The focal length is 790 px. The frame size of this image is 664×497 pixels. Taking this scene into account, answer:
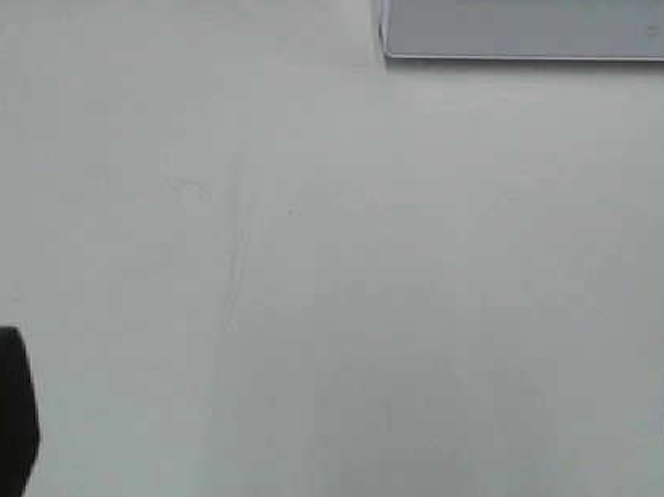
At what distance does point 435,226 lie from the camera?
45.4cm

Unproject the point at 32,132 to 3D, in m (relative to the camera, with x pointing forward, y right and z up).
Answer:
(0.501, -0.187, 0.073)

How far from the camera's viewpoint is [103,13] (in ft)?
1.871

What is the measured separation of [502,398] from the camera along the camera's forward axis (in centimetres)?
39.3

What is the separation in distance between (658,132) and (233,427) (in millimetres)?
319

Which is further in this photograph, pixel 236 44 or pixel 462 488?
pixel 236 44

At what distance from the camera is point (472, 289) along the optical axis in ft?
1.409

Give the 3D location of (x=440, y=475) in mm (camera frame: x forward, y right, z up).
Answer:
(372, 50, -103)

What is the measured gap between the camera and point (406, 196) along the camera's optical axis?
46.8 centimetres

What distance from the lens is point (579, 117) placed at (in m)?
0.504

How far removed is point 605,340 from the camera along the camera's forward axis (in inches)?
16.15

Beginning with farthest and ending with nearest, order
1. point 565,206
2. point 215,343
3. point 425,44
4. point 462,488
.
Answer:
point 425,44, point 565,206, point 215,343, point 462,488

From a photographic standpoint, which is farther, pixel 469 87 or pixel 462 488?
pixel 469 87

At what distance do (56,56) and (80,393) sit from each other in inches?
10.10

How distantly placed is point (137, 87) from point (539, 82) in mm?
270

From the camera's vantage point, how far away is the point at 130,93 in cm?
52.1

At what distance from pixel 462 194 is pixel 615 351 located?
12.4cm

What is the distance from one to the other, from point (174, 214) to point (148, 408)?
0.389 feet

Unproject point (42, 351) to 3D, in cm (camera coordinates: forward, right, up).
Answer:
(41.0, -14.4, -5.1)

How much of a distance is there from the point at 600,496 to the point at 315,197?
21.8 centimetres

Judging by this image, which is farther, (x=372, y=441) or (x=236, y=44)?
(x=236, y=44)

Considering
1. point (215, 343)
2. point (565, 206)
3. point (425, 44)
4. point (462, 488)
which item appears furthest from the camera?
point (425, 44)

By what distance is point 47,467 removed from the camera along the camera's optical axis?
0.376 meters
